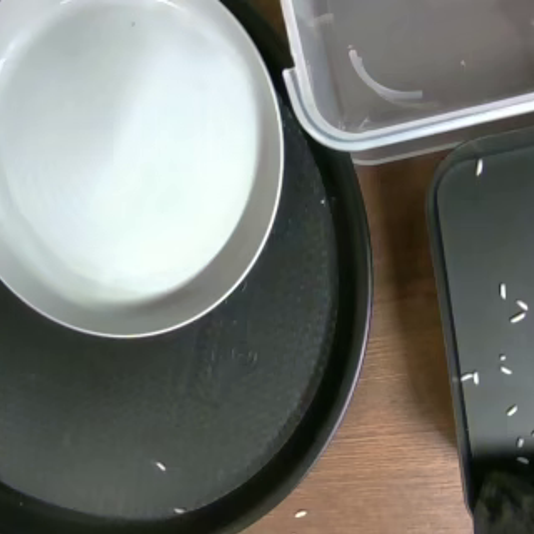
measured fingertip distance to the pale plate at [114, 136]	9.4 inches
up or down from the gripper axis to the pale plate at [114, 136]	up
